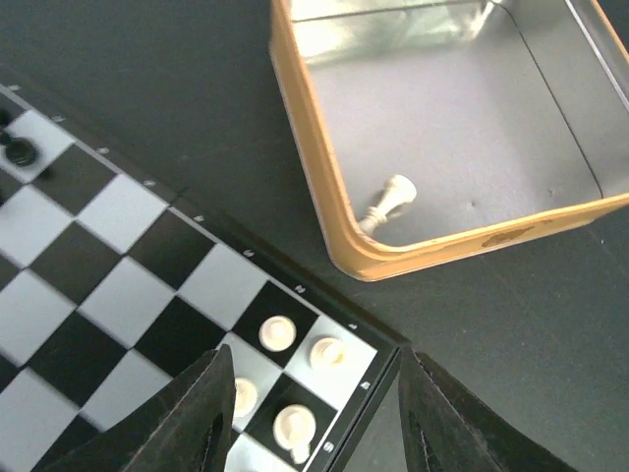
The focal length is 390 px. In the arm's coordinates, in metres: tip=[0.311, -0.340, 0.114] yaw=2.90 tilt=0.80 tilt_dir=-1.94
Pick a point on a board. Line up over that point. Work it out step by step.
Board: pixel (128, 280)
Going straight down, the gripper lands at: (295, 374)
Error right in the picture ≈ -0.081 m
Error up in the picture ≈ 0.041 m
Picture right, in the arm's axes = (cos(yaw), sin(yaw)) = (cos(2.90), sin(2.90)) = (-0.971, 0.239)
Picture up, in the arm's axes = (-sin(yaw), cos(yaw)) = (-0.239, -0.971)
Move = error right × picture right + error up × picture up = -0.081 × (-0.971, 0.239) + 0.041 × (-0.239, -0.971) = (0.069, -0.059) m
New position = tip + move = (0.311, -0.340) + (0.069, -0.059) = (0.380, -0.399) m
Distance to move = √(0.069² + (-0.059)²) = 0.091 m
Lined up already (within 0.02 m)? 0.091 ≥ 0.02, so no
